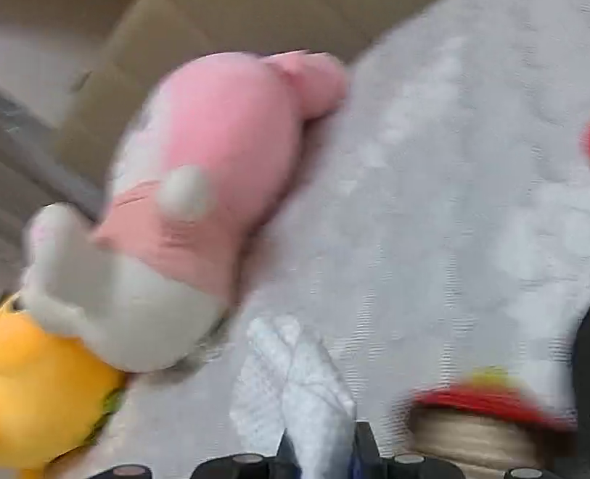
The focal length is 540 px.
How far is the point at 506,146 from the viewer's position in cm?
37.4

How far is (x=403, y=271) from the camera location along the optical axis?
14.96 inches

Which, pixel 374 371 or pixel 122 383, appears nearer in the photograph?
pixel 374 371

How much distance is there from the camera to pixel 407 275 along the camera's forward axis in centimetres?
37.4

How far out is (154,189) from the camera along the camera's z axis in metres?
0.539

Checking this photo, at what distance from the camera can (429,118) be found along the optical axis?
19.20 inches

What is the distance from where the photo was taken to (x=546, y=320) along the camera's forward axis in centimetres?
25.4

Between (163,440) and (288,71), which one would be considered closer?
(163,440)

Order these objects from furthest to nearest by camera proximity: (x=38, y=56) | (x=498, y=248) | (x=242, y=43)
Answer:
(x=38, y=56), (x=242, y=43), (x=498, y=248)

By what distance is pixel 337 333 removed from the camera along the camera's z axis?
0.394 meters

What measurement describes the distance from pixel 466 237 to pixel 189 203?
0.830ft

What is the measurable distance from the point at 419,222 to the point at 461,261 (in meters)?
0.073

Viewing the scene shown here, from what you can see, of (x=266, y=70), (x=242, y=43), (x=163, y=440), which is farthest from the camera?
(x=242, y=43)

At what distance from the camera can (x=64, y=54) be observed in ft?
4.153

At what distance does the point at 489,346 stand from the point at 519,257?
0.059 metres

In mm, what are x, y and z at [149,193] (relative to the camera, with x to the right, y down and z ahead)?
(-149, -49, 538)

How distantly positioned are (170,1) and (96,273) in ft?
1.763

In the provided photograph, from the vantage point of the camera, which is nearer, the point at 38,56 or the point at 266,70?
the point at 266,70

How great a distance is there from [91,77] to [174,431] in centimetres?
76.0

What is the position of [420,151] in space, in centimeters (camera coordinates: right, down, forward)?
(11.0, -8.0, 46.8)

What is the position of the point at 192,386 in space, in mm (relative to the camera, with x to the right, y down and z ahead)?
(-106, 148, 530)

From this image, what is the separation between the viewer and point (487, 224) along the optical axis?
0.339 metres

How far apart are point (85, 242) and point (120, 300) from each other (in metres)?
0.066
